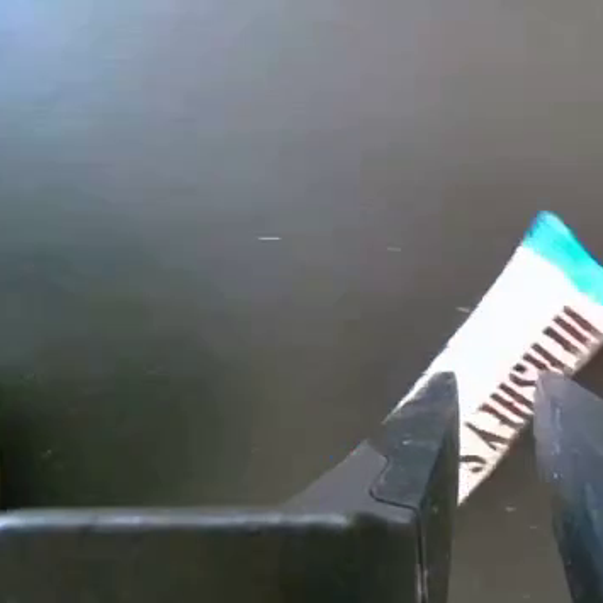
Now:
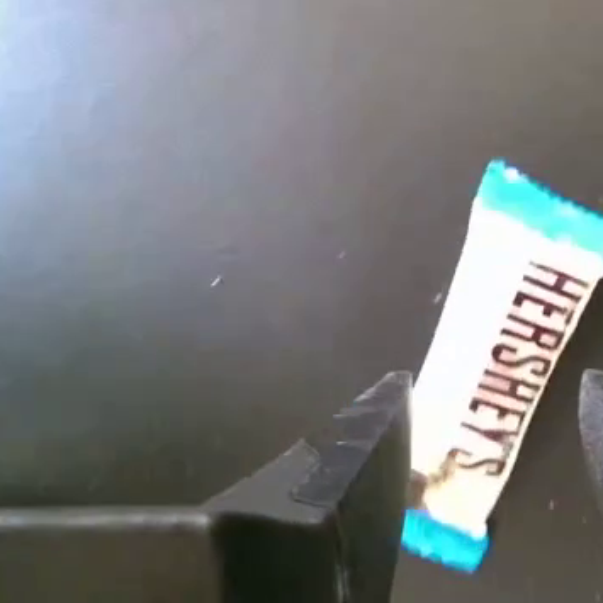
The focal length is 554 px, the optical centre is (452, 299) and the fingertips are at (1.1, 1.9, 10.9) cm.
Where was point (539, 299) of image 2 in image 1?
[562, 337]
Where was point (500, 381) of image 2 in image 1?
[509, 395]
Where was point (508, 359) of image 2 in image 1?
[521, 378]
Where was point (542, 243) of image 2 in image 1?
[574, 293]
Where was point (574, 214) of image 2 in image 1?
[602, 276]
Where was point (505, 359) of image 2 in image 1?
[519, 377]
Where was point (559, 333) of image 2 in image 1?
[568, 368]
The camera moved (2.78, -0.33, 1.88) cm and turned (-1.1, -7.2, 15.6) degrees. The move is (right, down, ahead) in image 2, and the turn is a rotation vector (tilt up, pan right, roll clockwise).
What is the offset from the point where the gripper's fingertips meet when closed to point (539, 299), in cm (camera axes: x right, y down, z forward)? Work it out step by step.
Same point in image 1: (562, 337)
Lens distortion: small
Corrected for the turn = (562, 337) rotated by (1.1, 7.2, -15.6) degrees = (641, 286)
Disparity in x = 641 − 539 = 102 px
Pixels from centre = 641 − 452 = 189 px
Depth = (focal length × move right − pixels from centre × move ahead) ÷ disparity = (554 × 2.78 − 189 × 1.88) ÷ 102 = (1540.12 − 355.32) ÷ 102 = 1184.8 ÷ 102 = 11.6 cm
Right of the camera = (x − centre x) × depth ÷ focal length = (539 − 452) × 11.6 ÷ 554 = 1.8 cm
Down from the camera = (y − centre y) × depth ÷ focal length = (299 − 299) × 11.6 ÷ 554 = 0.0 cm
From the fingertips = (right, down, depth) − fingertips = (1.8, 0.0, 11.6) − (1.1, 1.9, 10.9) = (0.7, -1.9, 0.7) cm
Is that point where the fingertips would close? maybe
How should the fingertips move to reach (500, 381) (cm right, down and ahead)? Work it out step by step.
Same point in image 1: (509, 395)
Lens distortion: small
Corrected for the turn = (509, 395) rotated by (1.1, 7.2, -15.6) degrees = (603, 358)
Disparity in x = 603 − 500 = 103 px
Pixels from centre = 603 − 452 = 151 px
Depth = (focal length × move right − pixels from centre × move ahead) ÷ disparity = (554 × 2.78 − 151 × 1.88) ÷ 103 = (1540.12 − 283.88) ÷ 103 = 1256.24 ÷ 103 = 12.2 cm
Right of the camera = (x − centre x) × depth ÷ focal length = (500 − 452) × 12.2 ÷ 554 = 1.1 cm
Down from the camera = (y − centre y) × depth ÷ focal length = (381 − 299) × 12.2 ÷ 554 = 1.8 cm
From the fingertips = (right, down, depth) − fingertips = (1.1, 1.8, 12.2) − (1.1, 1.9, 10.9) = (0.0, -0.1, 1.3) cm
Is that point where the fingertips would close? maybe
